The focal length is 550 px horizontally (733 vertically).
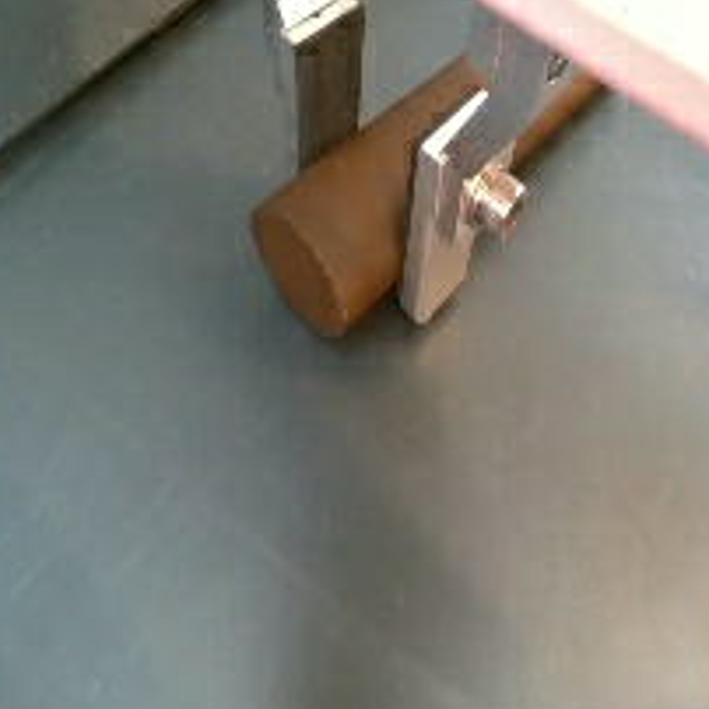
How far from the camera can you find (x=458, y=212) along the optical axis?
124 mm

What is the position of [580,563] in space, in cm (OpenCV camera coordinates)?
(4.8, 3.3, 11.8)

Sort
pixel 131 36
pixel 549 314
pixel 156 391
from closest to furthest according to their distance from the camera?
pixel 156 391
pixel 549 314
pixel 131 36

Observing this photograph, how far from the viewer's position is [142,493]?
118 mm

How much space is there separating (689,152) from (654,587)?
0.407 ft

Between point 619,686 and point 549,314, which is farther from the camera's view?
point 549,314

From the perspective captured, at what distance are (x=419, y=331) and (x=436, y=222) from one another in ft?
0.08

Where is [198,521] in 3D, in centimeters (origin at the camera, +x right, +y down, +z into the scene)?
(-3.3, 2.7, 11.6)

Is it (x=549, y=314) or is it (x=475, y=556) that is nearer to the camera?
(x=475, y=556)

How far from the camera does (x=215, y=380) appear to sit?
0.434ft

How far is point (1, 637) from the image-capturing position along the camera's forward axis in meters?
0.10

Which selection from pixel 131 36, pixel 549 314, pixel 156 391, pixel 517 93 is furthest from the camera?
pixel 131 36

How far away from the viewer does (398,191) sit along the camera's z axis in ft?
0.47

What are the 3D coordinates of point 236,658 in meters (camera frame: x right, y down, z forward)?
(-0.022, 0.043, 0.104)

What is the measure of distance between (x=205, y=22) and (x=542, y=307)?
147 mm

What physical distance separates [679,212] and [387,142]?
3.74 inches

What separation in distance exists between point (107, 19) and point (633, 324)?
0.579ft

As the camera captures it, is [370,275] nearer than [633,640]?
No

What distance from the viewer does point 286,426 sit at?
0.13m

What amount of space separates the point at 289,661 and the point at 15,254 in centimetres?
11.1

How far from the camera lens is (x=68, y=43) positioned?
16.7 cm

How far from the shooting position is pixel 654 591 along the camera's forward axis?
117mm

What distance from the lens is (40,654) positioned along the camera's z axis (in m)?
0.10
